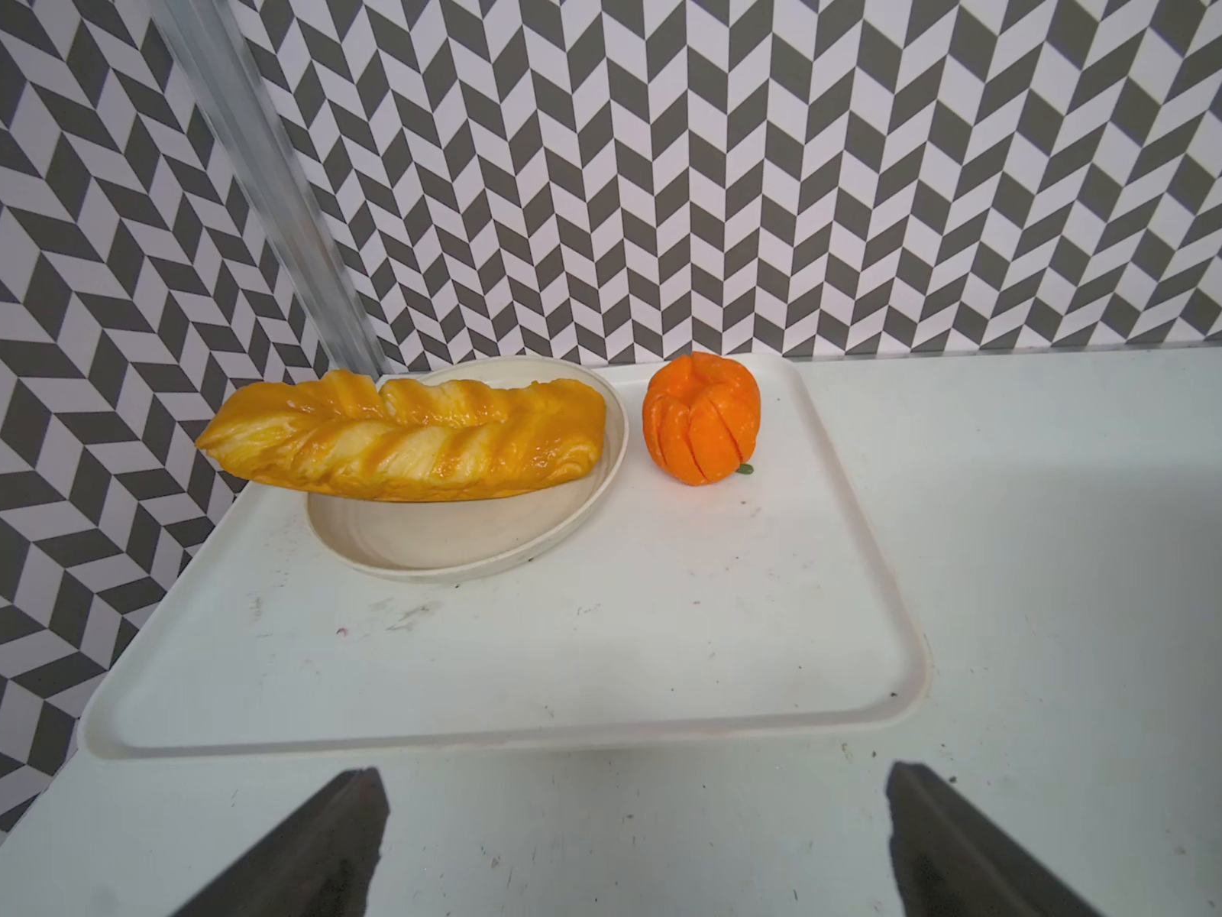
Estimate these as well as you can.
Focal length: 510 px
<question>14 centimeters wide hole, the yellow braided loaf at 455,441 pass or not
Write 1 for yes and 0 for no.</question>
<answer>1</answer>
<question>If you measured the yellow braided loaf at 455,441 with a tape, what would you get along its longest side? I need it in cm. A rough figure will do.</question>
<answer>22</answer>
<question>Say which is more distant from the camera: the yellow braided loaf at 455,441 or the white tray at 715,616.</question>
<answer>yellow braided loaf</answer>
